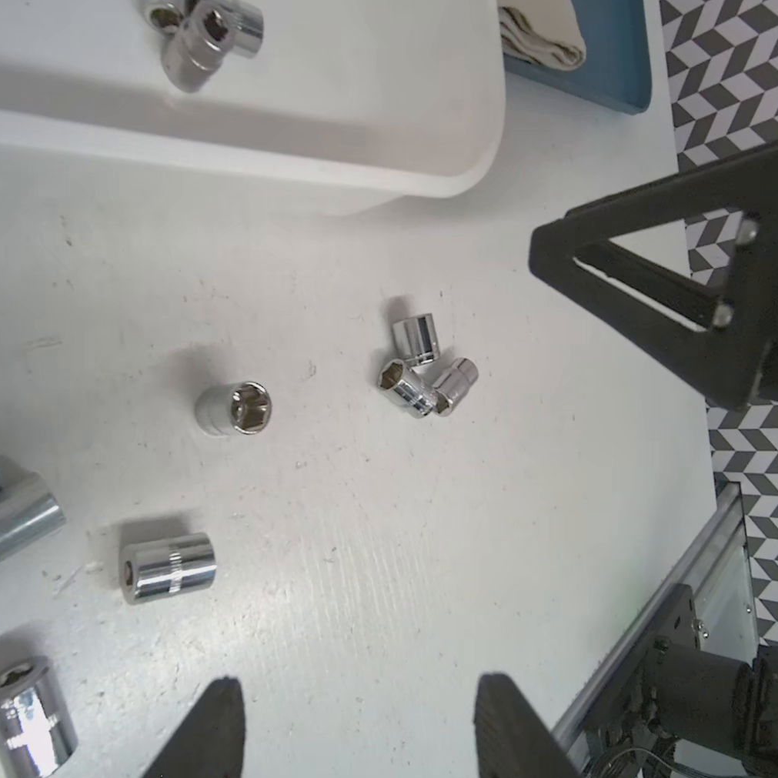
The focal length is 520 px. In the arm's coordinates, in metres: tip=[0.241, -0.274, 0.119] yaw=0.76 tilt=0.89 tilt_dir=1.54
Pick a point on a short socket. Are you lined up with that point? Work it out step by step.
Short socket: pixel (168, 569)
Going straight down, the gripper lands at: (145, 587)
Error right in the picture ≈ 0.006 m
Error up in the picture ≈ 0.004 m
Picture right, in the arm's axes = (cos(yaw), sin(yaw)) = (cos(0.76), sin(0.76)) = (0.725, 0.689)
Picture up, in the arm's axes = (-sin(yaw), cos(yaw)) = (-0.689, 0.725)
Move = error right · picture right + error up · picture up = 0.006 · (0.725, 0.689) + 0.004 · (-0.689, 0.725) = (0.002, 0.007) m
Target = tip + move = (0.241, -0.274) + (0.002, 0.007) = (0.243, -0.267) m
Length of the move = √(0.002² + 0.007²) = 0.007 m
Lined up (within 0.02 m)? 0.007 < 0.02, so yes
